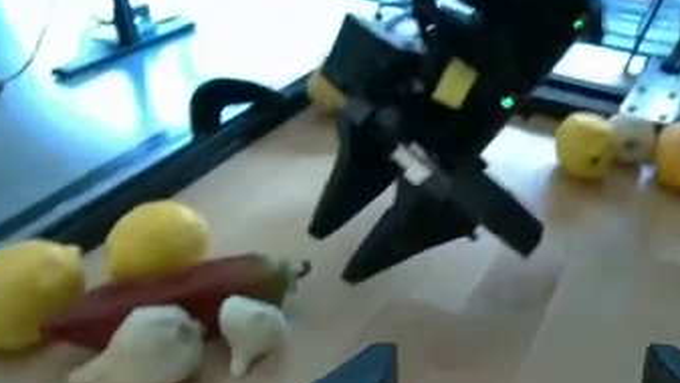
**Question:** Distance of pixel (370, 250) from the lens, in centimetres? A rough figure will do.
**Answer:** around 37cm

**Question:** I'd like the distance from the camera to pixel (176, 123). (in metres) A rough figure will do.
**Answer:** around 2.54m

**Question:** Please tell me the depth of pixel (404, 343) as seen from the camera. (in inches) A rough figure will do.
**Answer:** around 15in

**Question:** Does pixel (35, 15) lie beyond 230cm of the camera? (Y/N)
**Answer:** Y

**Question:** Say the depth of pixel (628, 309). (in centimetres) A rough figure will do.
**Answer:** around 39cm

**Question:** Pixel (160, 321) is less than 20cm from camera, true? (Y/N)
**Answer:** N

